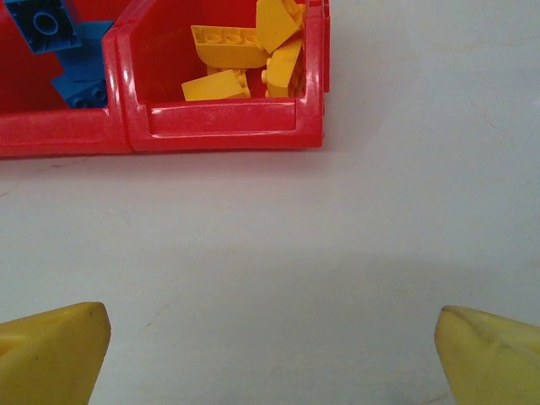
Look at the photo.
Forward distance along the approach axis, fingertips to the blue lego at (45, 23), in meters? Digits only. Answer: 0.171
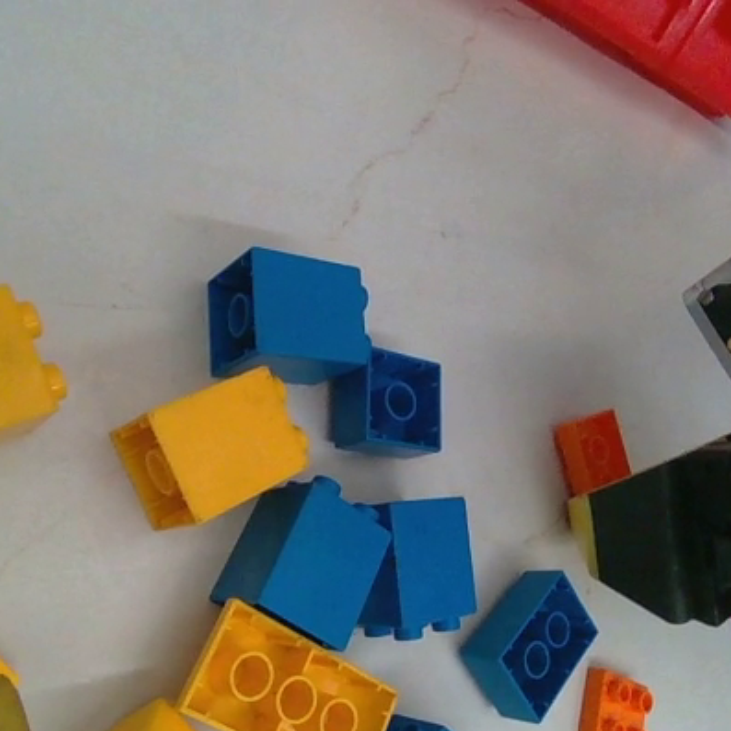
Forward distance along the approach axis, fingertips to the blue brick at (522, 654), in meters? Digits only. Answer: 0.133
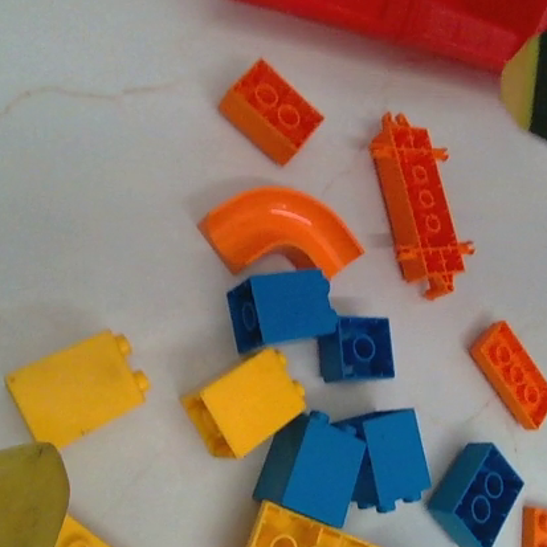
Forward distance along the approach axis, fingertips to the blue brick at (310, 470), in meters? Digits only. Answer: 0.095
